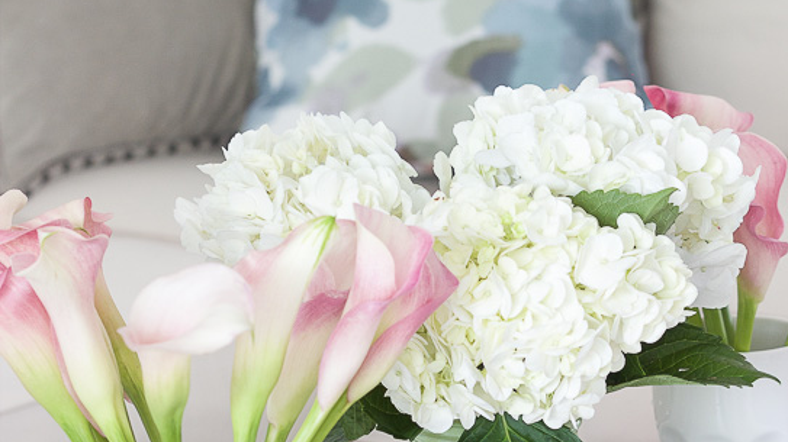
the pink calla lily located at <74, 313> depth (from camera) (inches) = 34
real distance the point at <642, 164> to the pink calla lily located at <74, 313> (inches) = 10
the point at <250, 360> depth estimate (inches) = 34
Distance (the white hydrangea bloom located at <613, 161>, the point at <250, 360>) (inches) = 7
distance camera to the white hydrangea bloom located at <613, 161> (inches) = 37
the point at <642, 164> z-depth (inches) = 37
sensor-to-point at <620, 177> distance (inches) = 37
